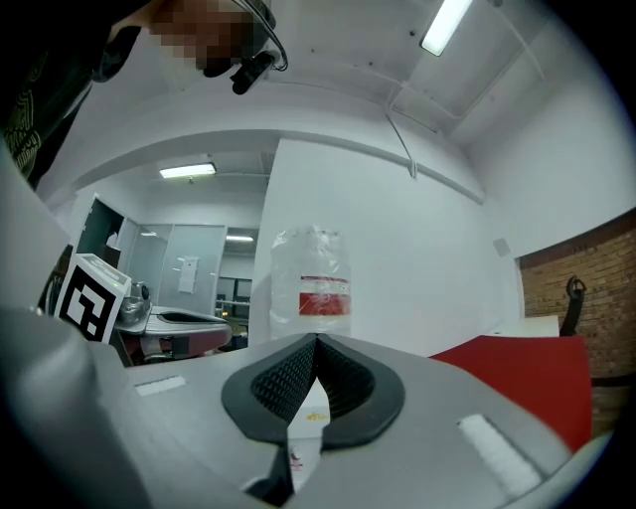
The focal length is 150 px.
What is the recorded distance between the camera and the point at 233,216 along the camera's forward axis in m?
2.342

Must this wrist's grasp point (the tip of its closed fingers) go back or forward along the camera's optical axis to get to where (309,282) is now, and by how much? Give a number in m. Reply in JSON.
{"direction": "forward", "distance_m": 0.257}

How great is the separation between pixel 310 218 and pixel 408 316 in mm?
709

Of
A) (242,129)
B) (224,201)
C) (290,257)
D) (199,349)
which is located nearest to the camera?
(199,349)

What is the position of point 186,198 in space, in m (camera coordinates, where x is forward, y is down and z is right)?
(2.237, -1.150, -2.598)

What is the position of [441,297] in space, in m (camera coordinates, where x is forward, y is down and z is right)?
(0.752, 0.248, 0.746)

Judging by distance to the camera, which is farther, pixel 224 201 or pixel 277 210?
pixel 224 201

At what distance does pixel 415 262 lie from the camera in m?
0.767

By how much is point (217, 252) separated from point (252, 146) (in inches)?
75.81

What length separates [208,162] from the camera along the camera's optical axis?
156.8 centimetres

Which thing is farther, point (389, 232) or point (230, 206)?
point (230, 206)

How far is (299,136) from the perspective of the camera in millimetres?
835

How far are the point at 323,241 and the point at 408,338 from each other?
693mm

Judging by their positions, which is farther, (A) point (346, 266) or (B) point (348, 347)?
(A) point (346, 266)

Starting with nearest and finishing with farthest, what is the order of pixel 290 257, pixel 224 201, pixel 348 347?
pixel 348 347, pixel 290 257, pixel 224 201

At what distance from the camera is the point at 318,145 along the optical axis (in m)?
0.861

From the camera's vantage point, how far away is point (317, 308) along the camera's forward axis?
0.346 metres

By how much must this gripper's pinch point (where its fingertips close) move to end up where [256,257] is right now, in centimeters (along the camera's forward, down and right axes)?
(50.9, -5.0, -26.3)

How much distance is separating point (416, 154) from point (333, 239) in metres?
1.291

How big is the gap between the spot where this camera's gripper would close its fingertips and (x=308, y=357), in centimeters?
2.2

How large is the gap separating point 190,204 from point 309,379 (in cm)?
341.8

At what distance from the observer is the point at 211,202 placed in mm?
2311

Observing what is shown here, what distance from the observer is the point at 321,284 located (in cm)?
36.5

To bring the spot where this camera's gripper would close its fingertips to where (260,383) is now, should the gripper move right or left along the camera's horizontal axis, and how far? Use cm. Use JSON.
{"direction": "left", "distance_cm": 1.9}

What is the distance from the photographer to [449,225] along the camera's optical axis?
92.7 cm

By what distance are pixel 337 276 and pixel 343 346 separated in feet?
0.996

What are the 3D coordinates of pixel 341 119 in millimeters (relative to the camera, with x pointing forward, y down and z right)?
(938, -1094, 172)
